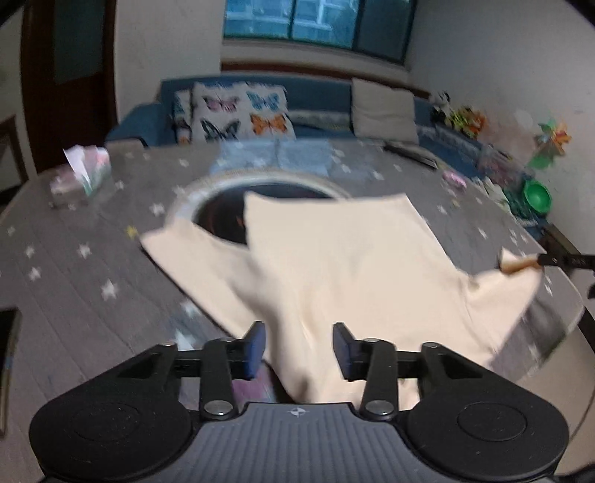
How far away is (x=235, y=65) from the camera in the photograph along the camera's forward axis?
1710mm

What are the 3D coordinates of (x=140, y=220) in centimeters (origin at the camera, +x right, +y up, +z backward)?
(-23.7, 6.1, -36.0)

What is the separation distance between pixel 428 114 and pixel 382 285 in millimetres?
2500

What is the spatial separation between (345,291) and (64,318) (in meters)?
0.33

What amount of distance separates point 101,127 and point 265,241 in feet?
7.30

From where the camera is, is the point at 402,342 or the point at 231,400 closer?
the point at 231,400

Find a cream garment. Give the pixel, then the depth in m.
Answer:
[335, 256], 0.350 m

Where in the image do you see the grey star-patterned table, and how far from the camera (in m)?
(74, 267), 0.276 m

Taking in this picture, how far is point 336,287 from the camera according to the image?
311 mm

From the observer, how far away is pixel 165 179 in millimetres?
455

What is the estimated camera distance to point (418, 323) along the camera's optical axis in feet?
0.94

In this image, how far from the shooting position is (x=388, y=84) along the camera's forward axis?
2301 mm

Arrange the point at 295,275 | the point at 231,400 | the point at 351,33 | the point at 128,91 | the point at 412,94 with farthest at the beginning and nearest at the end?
the point at 351,33 > the point at 412,94 > the point at 128,91 > the point at 295,275 > the point at 231,400

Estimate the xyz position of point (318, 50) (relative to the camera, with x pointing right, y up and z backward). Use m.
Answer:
(0.175, 1.982, -2.055)

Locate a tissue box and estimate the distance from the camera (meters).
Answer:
(82,174), 0.353 meters

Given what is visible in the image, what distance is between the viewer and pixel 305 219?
401mm

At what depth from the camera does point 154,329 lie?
0.24 meters

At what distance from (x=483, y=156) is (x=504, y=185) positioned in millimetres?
308

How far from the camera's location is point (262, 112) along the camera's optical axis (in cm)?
145.7

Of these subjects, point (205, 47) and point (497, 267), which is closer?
point (497, 267)
